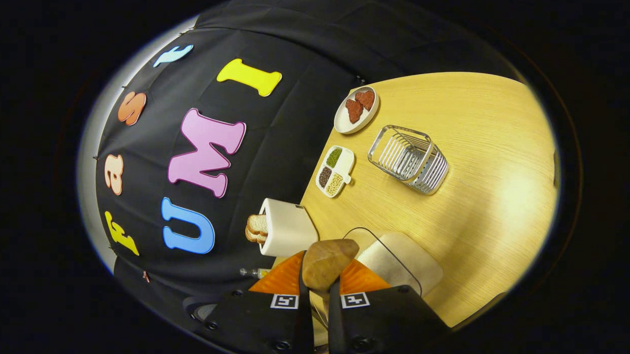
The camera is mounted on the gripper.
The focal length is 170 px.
Of the spot at pixel (265,186) and the spot at pixel (407,119), the more distant from the viewpoint is the spot at pixel (265,186).
The spot at pixel (211,87) lies at roughly 53.4 centimetres from the camera.
Comparing the spot at pixel (360,169) and the spot at pixel (412,102), the smaller distance from the camera belongs to the spot at pixel (412,102).
A string stretched from the spot at pixel (407,119) to the spot at pixel (360,169) would measure 18.9 centimetres.
Seen from the camera, the spot at pixel (243,186) lies at a depth of 66.1 centimetres.
In camera coordinates, the spot at pixel (289,148) has a depth of 71.2 centimetres.
